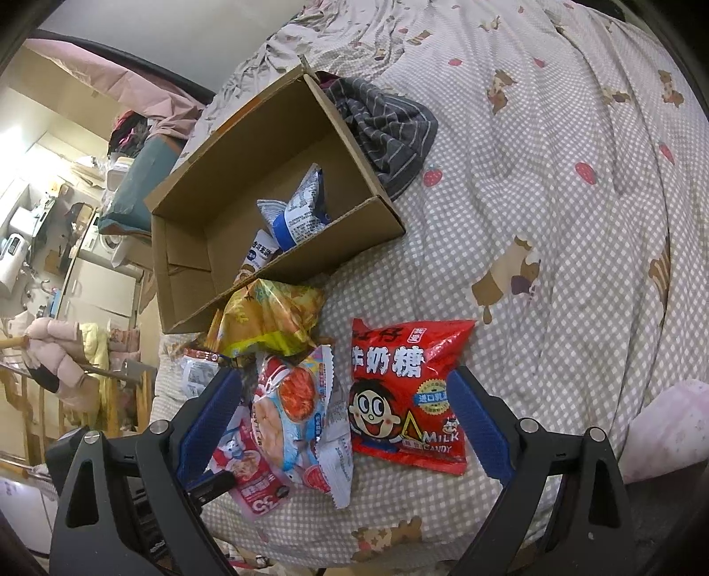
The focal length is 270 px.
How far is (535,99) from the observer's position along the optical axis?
17.7 cm

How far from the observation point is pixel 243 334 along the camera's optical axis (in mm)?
198

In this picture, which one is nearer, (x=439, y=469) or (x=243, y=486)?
(x=439, y=469)

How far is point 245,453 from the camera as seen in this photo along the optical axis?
0.195 metres

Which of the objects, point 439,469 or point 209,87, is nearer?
point 439,469

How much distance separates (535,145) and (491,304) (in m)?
0.160

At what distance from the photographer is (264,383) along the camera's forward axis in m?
0.186

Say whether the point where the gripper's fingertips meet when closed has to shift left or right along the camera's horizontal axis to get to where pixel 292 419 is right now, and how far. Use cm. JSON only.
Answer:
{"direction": "left", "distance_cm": 3.5}

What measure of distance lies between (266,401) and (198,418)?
111mm

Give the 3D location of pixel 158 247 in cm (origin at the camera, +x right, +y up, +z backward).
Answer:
(-24.9, 6.4, -30.3)

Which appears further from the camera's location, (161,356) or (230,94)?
(230,94)

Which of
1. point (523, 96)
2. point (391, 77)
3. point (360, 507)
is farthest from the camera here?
point (391, 77)

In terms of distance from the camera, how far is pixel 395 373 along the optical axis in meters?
0.171

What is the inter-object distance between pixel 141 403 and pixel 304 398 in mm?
1614

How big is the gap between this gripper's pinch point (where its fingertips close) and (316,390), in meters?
0.054

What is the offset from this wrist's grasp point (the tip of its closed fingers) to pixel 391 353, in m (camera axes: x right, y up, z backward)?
(0.031, -0.003, -0.048)

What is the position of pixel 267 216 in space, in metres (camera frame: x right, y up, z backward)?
(-0.081, 0.085, -0.279)

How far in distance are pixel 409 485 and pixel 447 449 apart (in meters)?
0.040

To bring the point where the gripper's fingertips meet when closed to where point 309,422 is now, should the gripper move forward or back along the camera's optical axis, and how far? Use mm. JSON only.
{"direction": "forward", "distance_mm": 34}

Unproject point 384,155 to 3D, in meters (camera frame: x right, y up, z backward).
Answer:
(0.044, 0.148, -0.261)

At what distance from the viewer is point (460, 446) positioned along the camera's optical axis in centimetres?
14.3

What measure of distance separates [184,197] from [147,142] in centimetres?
69.9

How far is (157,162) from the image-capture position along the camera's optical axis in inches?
25.28

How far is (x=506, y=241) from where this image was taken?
177mm

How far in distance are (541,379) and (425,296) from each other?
0.359 feet

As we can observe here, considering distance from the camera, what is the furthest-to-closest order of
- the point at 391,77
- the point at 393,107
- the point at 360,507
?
1. the point at 391,77
2. the point at 393,107
3. the point at 360,507

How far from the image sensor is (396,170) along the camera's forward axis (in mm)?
251
